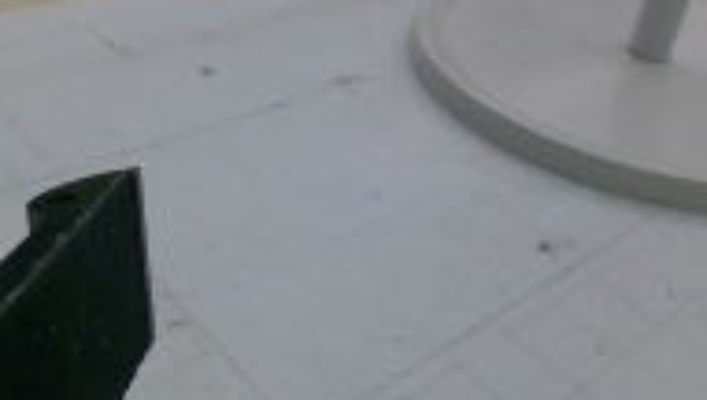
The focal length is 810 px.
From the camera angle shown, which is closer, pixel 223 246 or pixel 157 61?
pixel 223 246

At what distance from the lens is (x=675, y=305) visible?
23.4 cm

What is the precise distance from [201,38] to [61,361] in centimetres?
28.1

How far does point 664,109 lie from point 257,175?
16.3 centimetres

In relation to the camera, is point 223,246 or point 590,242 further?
point 590,242

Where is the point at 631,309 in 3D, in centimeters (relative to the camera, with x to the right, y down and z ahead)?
(8.0, 3.1, 23.1)

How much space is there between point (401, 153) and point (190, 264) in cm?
9.3

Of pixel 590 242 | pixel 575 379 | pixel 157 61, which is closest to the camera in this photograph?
pixel 575 379

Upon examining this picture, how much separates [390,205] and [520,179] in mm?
51

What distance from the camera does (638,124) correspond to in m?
0.301

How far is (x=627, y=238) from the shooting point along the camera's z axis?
25.9 centimetres

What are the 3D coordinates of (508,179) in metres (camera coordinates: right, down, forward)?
(0.054, -0.007, 0.280)

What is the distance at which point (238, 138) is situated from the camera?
284 mm

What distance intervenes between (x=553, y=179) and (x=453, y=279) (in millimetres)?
71

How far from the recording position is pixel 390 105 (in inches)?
12.39

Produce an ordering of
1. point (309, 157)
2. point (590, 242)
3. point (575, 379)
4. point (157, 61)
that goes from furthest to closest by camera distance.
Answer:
point (157, 61), point (309, 157), point (590, 242), point (575, 379)

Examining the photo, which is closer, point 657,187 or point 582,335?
point 582,335

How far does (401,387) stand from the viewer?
199 mm

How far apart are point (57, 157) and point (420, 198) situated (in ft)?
0.392

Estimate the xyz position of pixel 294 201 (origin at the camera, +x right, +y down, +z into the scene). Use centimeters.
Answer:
(-1.9, 0.0, 25.7)

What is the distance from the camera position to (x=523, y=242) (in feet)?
0.827

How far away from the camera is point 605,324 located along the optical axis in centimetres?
22.5

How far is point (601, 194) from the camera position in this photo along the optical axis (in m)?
0.279
